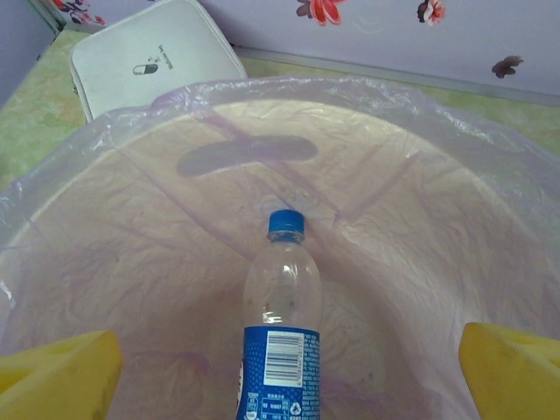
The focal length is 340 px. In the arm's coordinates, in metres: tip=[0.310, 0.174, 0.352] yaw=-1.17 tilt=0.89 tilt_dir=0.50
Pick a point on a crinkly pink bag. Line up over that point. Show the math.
Crinkly pink bag: at (420, 227)
Going straight down, the gripper lands at: (319, 362)
Offset right in the picture ≈ 0.068 m
Offset up in the picture ≈ 0.071 m
Picture right, in the arm's axes = (cos(yaw), sin(yaw)) = (cos(-1.17), sin(-1.17)) = (0.390, -0.921)
Picture up, in the arm's axes = (-sin(yaw), cos(yaw)) = (0.921, 0.390)
Move = offset right * picture right + offset up * picture up = 0.068 * (0.390, -0.921) + 0.071 * (0.921, 0.390) = (0.092, -0.035) m
New position = tip + move = (0.310, 0.174) + (0.092, -0.035) = (0.402, 0.139) m
Distance to move = sqrt(0.092^2 + (-0.035)^2) = 0.098 m
Already lined up (within 0.02 m)? 0.098 >= 0.02, so no
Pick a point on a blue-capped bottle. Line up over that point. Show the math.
Blue-capped bottle: at (282, 332)
Going straight down, the gripper lands at: (319, 362)
Offset right in the picture ≈ -0.023 m
Offset up in the picture ≈ 0.018 m
Picture right, in the arm's axes = (cos(yaw), sin(yaw)) = (cos(-1.17), sin(-1.17)) = (0.390, -0.921)
Picture up, in the arm's axes = (-sin(yaw), cos(yaw)) = (0.921, 0.390)
Move = offset right * picture right + offset up * picture up = -0.023 * (0.390, -0.921) + 0.018 * (0.921, 0.390) = (0.008, 0.028) m
New position = tip + move = (0.310, 0.174) + (0.008, 0.028) = (0.318, 0.202) m
Distance to move = sqrt(0.008^2 + 0.028^2) = 0.029 m
Already lined up (within 0.02 m)? 0.029 >= 0.02, so no
